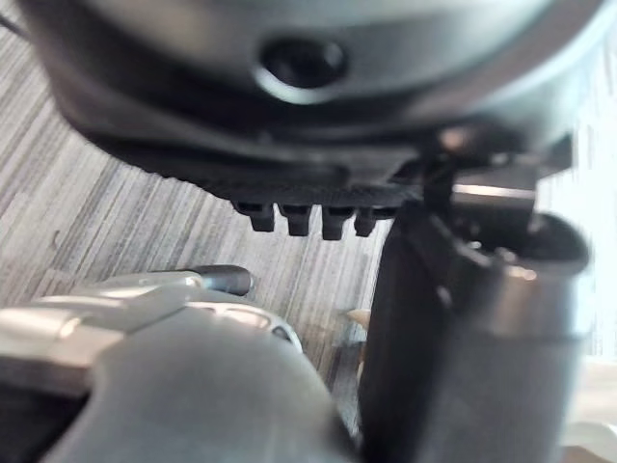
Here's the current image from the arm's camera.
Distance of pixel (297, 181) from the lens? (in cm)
Approximately 6.2 centimeters.
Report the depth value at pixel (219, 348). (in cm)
Maybe 9.1 centimeters.
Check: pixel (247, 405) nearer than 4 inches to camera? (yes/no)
yes
